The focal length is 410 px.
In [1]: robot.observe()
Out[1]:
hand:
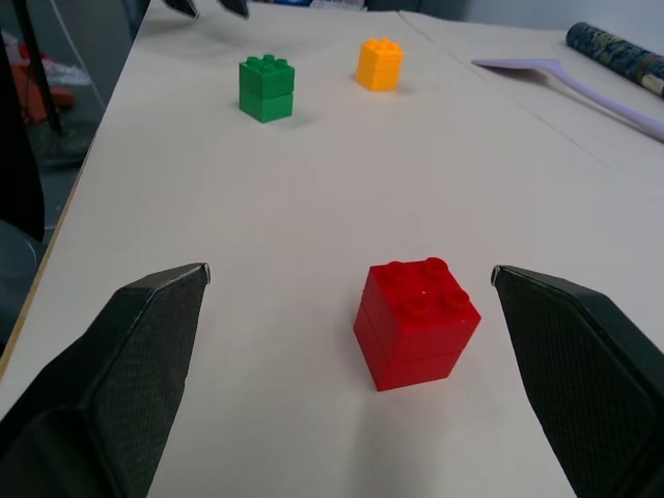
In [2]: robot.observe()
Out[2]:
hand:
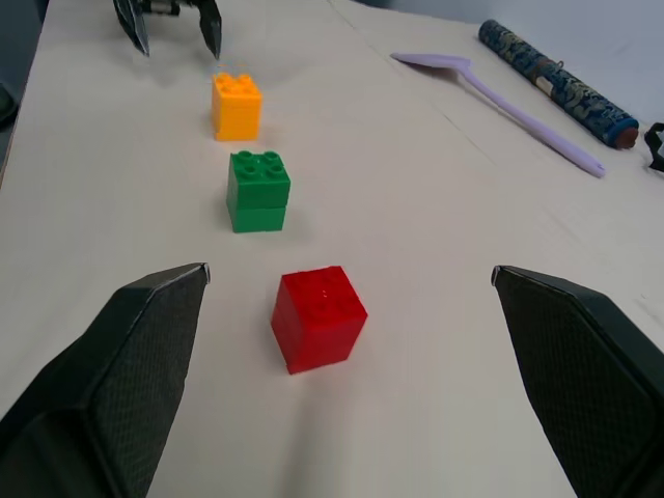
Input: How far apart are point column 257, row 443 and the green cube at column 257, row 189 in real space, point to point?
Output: About 5.2 inches.
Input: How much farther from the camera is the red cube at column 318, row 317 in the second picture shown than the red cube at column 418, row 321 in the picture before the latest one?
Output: 1.4 inches.
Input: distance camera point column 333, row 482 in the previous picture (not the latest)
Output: About 5.1 inches.
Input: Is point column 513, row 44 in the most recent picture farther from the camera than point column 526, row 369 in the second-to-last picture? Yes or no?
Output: Yes.
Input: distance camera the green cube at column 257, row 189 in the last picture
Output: About 9.2 inches.
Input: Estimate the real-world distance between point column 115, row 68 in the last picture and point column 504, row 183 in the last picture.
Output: About 14.3 inches.
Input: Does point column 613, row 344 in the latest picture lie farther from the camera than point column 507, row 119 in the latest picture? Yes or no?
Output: No.
